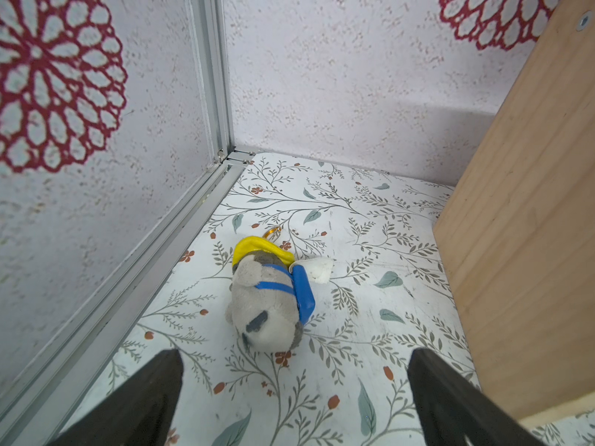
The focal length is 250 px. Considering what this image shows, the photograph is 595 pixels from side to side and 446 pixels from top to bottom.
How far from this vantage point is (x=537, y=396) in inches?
5.88

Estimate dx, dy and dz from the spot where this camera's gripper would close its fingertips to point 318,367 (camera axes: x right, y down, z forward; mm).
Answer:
(14, 55, 97)

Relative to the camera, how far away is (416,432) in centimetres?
16.7

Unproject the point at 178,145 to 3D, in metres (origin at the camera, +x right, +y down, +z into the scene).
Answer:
(-0.164, -0.101, 0.348)

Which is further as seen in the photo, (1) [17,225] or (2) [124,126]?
(2) [124,126]

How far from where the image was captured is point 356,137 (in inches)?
16.62

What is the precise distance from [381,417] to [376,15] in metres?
0.412

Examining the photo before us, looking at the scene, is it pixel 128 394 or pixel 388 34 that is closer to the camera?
pixel 128 394

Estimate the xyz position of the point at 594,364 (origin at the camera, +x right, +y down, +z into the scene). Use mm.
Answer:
(148, 66, 122)

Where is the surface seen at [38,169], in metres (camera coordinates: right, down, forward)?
(-0.207, -0.040, 0.202)

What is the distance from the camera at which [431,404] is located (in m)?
0.079

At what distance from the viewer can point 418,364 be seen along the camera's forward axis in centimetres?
8.3

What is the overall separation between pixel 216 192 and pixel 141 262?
136mm

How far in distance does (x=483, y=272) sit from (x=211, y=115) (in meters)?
0.396

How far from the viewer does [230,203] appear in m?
0.338

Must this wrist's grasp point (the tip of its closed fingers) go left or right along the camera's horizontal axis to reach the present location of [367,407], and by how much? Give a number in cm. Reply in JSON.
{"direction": "right", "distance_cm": 4.8}

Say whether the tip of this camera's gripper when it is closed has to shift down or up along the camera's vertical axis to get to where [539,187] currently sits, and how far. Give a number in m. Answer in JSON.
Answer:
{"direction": "up", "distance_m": 0.073}

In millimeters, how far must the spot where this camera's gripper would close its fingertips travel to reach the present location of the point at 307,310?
111

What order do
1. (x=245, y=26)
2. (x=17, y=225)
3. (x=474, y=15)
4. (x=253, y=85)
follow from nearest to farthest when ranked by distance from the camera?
(x=17, y=225), (x=474, y=15), (x=245, y=26), (x=253, y=85)

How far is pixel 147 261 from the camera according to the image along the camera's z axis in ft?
0.948

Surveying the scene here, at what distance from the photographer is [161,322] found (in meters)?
0.214

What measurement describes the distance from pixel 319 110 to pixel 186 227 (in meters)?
0.268

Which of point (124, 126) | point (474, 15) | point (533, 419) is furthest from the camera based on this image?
point (474, 15)

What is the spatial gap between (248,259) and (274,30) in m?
0.322

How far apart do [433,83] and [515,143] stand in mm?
193

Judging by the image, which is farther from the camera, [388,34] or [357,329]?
[388,34]

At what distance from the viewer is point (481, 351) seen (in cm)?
20.0
